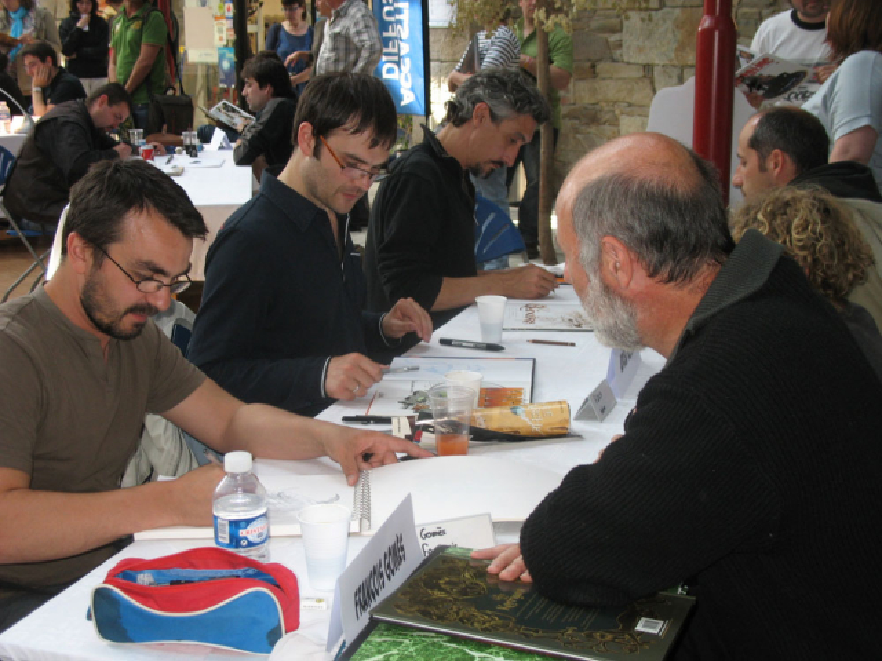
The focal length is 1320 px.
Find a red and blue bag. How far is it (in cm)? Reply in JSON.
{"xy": [199, 602], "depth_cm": 132.6}
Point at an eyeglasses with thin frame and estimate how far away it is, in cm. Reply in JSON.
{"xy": [152, 281], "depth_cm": 179.0}
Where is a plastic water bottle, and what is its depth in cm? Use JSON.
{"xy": [241, 510], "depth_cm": 149.2}
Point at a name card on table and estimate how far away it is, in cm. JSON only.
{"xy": [375, 573], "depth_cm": 133.5}
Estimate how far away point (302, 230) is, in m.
2.24
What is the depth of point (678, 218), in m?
1.50
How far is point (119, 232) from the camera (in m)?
1.76
